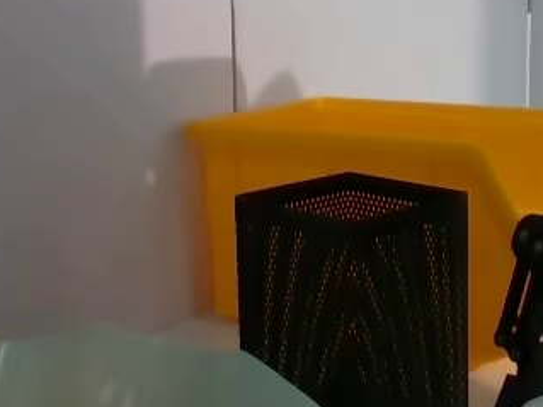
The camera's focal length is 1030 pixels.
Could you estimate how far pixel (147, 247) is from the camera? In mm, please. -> about 598 mm
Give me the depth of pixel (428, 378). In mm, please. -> about 436 mm
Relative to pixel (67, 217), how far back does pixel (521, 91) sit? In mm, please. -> about 415 mm
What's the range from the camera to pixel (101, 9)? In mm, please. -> about 550 mm
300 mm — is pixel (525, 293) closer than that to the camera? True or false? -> false
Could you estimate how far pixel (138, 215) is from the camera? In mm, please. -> about 590 mm
